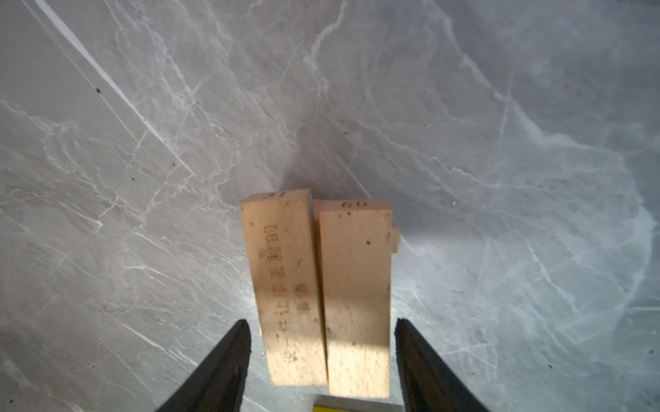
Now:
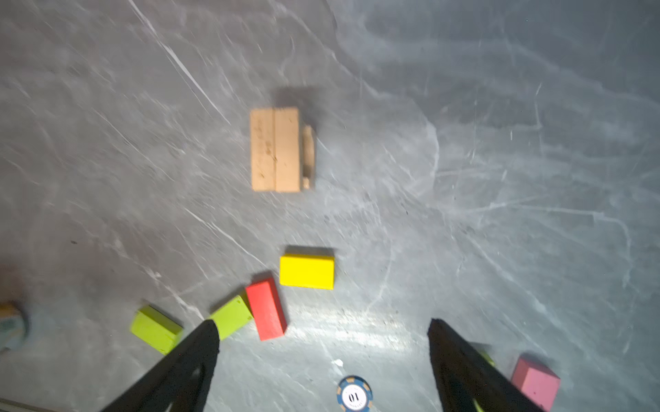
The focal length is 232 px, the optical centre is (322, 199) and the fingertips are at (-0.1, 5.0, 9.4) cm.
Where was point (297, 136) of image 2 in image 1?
[386, 276]
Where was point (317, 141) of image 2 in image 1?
[399, 240]
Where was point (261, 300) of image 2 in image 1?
out of view
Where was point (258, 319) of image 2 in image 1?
out of view
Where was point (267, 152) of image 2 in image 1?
[300, 307]
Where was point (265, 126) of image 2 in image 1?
[291, 249]
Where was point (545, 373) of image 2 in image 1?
out of view
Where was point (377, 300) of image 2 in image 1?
out of view
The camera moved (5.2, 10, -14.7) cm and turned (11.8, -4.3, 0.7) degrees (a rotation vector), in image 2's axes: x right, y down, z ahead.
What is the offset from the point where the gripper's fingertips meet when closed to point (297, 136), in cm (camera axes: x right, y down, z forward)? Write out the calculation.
Same point in image 1: (386, 276)
Lens distortion: small
Corrected for the turn = (386, 276) rotated by (-11.8, 4.3, -0.7) degrees = (414, 336)
Parallax in y = 336 - 136 = 200 px
Pixels from centre = 336 - 199 = 137 px
Depth = (focal length * move down - pixels from centre * move ahead) / parallax = (232 * 10 - 137 * (-14.7)) / 200 = (2320 - (-2013.9)) / 200 = 4333.9 / 200 = 21.7 cm
Right of the camera ~ -2.3 cm
Down from the camera ~ -5.5 cm
Offset = (right, down, depth) - fingertips = (-2.3, -5.5, 21.7) - (-0.1, 5.0, 9.4) = (-2.2, -10.5, 12.3) cm
Between the fingers? no
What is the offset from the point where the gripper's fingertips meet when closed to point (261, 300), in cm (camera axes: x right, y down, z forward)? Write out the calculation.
Same point in image 1: out of view, so can't triangulate
Depth ~ 26.2 cm
Right of the camera ~ -6.9 cm
Down from the camera ~ 10.7 cm
Offset = (right, down, depth) - fingertips = (-6.9, 10.7, 26.2) - (-0.1, 5.0, 9.4) = (-6.8, 5.7, 16.8) cm
Between the fingers? no
